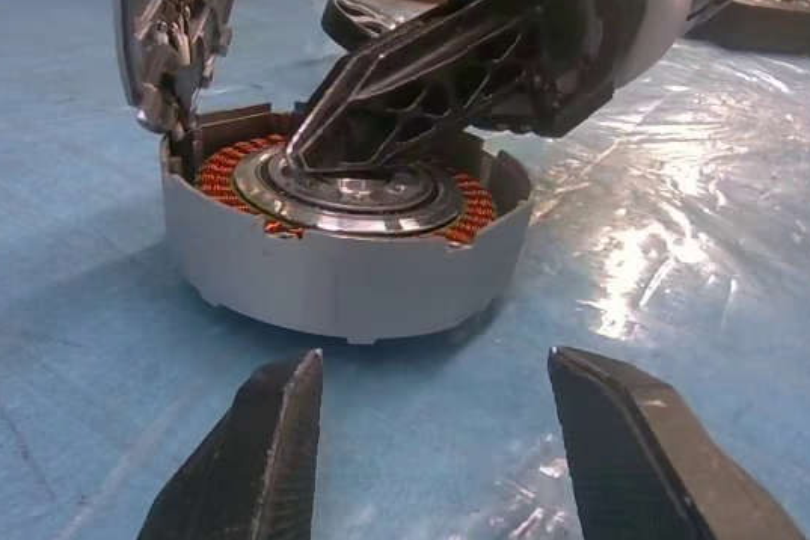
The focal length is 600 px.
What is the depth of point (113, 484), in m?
0.104
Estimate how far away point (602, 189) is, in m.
0.248
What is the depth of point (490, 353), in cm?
14.8
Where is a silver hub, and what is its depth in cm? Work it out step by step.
Pixel: (417, 198)
Edges: (234, 181), (464, 207)
Apparent size = sqrt((464 - 234)**2 + (207 - 181)**2) = 231 px
Actual size ~ 5.7 cm
Distance from the camera = focal length * actual size / apparent size = 600 * 5.7 / 231 = 14.8 cm
